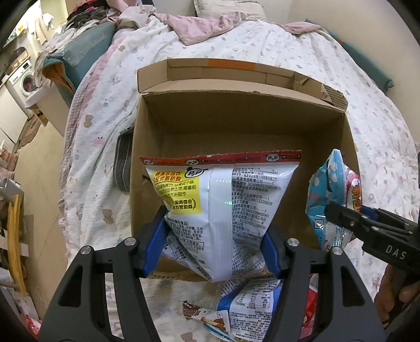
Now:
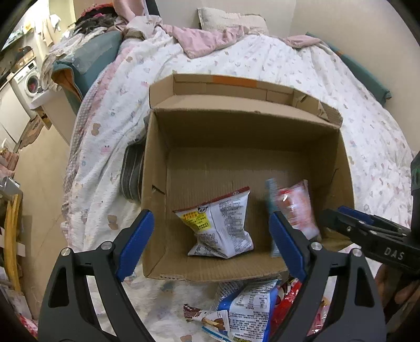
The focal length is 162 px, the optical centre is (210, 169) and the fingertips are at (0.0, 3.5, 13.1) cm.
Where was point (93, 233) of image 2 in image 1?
[88, 229]
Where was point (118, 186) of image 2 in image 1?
[112, 178]
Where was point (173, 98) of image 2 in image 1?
[166, 83]
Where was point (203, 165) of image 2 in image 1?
[199, 152]
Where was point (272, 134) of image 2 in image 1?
[274, 117]
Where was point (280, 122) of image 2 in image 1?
[282, 104]
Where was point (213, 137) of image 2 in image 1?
[209, 122]
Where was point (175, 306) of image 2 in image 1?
[174, 303]
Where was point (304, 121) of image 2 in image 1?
[307, 103]
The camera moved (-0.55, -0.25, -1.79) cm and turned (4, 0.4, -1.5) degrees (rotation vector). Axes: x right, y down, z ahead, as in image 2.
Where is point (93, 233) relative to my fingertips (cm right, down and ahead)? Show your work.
Match in image 1: (88, 229)
Lens distortion: too large to triangulate
Depth by eye ≈ 21.0 cm
Right of the camera ≈ -20.5 cm
Down from the camera ≈ 11.2 cm
From the fingertips = (right, down, depth) − fingertips = (-20.5, 11.2, 21.0) − (0.0, 3.5, 13.1) = (-20.5, 7.7, 7.9) cm
Between the fingers? no
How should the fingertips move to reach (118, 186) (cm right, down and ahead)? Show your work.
Match in image 1: (112, 178)
Lens distortion: too large to triangulate
Depth by eye ≈ 25.6 cm
Right of the camera ≈ -16.6 cm
Down from the camera ≈ 3.2 cm
From the fingertips = (right, down, depth) − fingertips = (-16.6, 3.2, 25.6) − (0.0, 3.5, 13.1) = (-16.6, -0.3, 12.5) cm
Between the fingers? no
